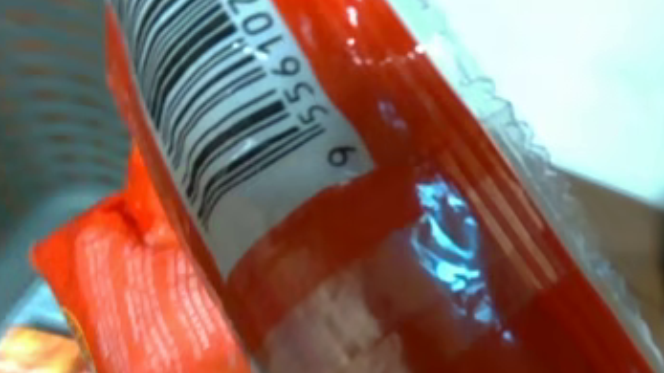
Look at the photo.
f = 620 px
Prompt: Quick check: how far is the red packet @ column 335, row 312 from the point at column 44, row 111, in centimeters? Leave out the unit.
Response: 49.0

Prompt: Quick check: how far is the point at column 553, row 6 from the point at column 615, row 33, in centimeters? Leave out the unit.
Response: 6.0

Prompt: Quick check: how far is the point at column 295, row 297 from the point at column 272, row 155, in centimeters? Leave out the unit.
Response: 1.8

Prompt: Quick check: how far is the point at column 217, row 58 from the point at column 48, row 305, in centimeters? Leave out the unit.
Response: 47.9

